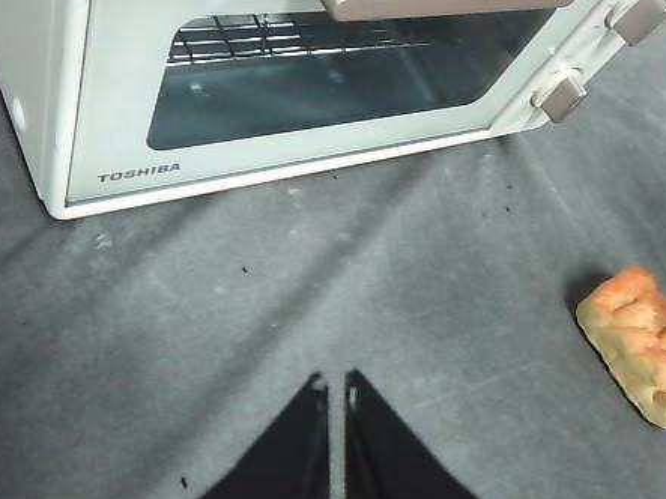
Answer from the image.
which of the spot at column 639, row 379 and the spot at column 190, row 169 does the camera see from farther away
Answer: the spot at column 639, row 379
distance the spot at column 77, row 471 and the spot at column 227, row 66
Answer: about 25.4 cm
Which is farther away in this picture, the spot at column 227, row 66 or the spot at column 77, row 471?
Answer: the spot at column 227, row 66
